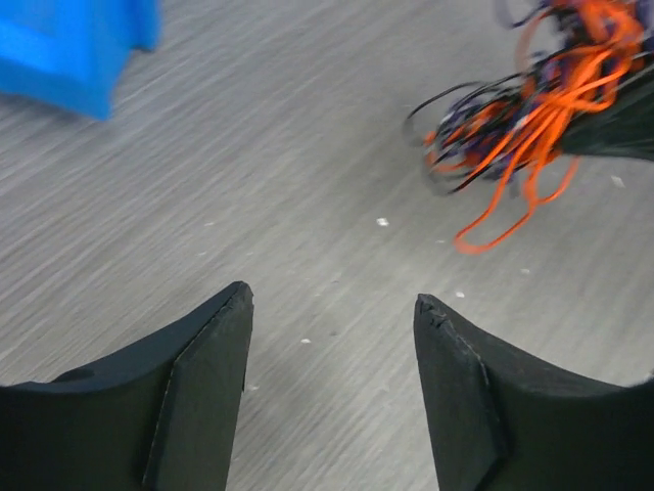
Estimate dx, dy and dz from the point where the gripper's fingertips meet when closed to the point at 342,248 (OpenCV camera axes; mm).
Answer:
(7, -17, 97)

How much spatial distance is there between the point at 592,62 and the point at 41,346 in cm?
25.3

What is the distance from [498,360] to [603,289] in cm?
24.6

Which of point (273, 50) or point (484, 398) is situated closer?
point (484, 398)

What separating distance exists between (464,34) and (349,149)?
0.132 meters

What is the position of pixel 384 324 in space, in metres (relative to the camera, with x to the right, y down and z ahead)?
(0.032, 0.043, 0.240)

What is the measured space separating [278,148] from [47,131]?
11.6 centimetres

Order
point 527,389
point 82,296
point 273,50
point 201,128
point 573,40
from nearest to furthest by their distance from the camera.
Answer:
1. point 527,389
2. point 573,40
3. point 82,296
4. point 201,128
5. point 273,50

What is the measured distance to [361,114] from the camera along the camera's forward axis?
270 millimetres

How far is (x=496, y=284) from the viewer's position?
0.862 ft

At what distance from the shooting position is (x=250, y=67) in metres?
0.261

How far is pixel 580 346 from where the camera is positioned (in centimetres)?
26.6

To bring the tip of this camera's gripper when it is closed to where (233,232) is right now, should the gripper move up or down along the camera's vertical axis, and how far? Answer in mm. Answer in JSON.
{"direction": "up", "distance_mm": 25}

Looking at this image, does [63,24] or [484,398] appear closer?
[484,398]

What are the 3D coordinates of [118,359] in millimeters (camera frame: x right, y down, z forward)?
(-40, 22, 86)

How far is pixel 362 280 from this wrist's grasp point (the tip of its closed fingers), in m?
0.096

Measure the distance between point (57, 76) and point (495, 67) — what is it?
0.266m

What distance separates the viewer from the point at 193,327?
0.340 ft

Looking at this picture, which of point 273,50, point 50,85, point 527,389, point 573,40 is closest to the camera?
point 527,389

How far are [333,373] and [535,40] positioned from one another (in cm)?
28.2

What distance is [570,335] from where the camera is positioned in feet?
0.873

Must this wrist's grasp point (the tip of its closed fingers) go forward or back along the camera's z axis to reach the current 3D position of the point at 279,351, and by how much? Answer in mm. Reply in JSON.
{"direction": "forward", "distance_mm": 75}

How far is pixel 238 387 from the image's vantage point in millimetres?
132

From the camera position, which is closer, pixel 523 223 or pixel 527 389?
pixel 527 389

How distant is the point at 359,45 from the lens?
11.14 inches

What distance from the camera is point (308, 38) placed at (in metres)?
0.275

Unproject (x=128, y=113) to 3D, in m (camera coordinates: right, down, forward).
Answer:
(-0.105, -0.070, 0.237)
